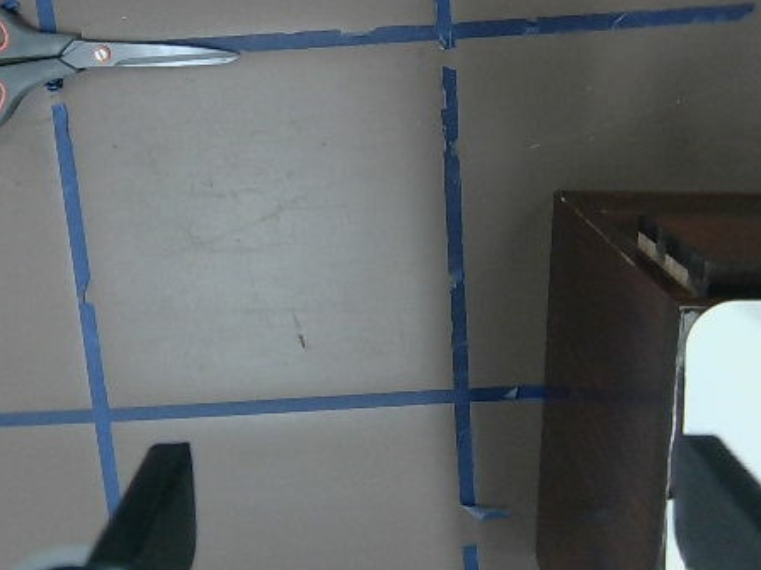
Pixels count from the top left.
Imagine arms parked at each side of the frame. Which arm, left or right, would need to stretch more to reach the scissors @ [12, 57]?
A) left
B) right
B)
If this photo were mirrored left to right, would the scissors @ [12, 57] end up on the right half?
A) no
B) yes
B)
